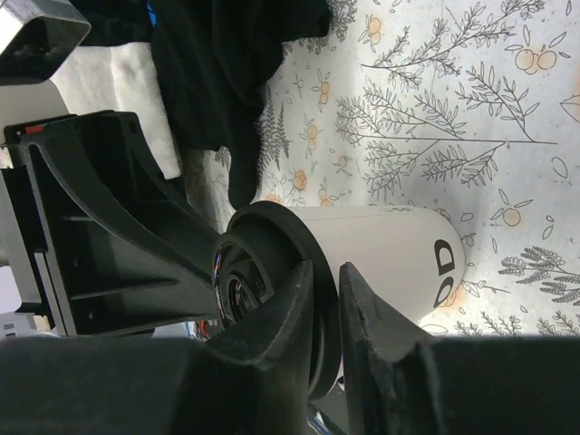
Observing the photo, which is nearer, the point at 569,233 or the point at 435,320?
the point at 569,233

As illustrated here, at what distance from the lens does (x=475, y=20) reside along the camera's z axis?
19.5cm

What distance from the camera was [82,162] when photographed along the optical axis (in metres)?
0.187

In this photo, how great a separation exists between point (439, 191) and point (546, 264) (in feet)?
0.230

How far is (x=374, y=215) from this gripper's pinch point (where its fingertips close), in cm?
5.6

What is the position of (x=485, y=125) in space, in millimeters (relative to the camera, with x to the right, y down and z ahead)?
(103, -49, 198)

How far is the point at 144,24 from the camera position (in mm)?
424

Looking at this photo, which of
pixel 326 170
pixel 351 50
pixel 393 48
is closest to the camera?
pixel 393 48

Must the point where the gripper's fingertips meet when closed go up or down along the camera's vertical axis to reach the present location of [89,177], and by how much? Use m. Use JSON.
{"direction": "up", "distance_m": 0.038}

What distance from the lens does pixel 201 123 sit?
429 millimetres

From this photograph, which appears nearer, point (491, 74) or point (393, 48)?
point (491, 74)

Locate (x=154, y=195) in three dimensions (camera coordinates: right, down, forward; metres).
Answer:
(-0.077, -0.013, 0.233)

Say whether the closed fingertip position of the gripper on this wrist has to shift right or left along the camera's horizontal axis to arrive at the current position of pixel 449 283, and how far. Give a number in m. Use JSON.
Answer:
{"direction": "right", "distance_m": 0.071}

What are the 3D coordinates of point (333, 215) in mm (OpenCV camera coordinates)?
(20, -1, 180)

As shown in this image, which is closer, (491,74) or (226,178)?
(491,74)

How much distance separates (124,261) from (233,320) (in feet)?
0.211

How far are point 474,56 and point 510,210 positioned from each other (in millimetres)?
84

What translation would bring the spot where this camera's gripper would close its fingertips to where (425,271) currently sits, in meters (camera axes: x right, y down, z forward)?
(0.052, 0.007, 0.039)

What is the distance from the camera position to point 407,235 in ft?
0.623

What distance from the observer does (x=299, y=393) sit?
106 mm

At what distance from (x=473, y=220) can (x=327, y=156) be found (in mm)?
132

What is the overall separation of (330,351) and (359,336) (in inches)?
2.79

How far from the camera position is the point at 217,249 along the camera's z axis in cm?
18.0

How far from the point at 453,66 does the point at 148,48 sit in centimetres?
34.0

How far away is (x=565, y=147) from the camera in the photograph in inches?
6.59

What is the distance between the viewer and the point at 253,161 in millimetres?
384

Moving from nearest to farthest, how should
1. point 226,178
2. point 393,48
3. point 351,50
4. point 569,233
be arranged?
point 569,233 < point 393,48 < point 351,50 < point 226,178
